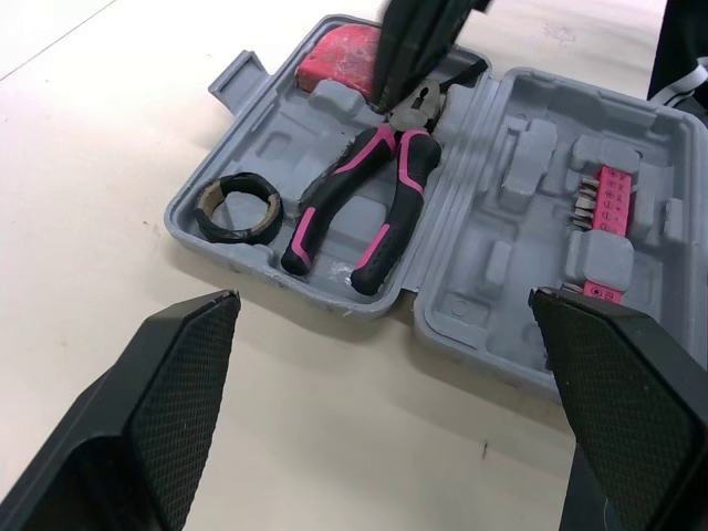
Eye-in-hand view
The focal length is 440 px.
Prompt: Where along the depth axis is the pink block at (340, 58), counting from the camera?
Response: 10.9 inches

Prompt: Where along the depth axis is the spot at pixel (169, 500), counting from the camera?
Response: 2.6 inches

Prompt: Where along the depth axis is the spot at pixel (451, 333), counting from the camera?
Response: 7.2 inches

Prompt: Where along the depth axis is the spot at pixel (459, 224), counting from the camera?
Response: 8.5 inches

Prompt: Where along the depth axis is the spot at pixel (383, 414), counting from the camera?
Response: 7.2 inches

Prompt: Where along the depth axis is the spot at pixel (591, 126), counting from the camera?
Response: 10.2 inches

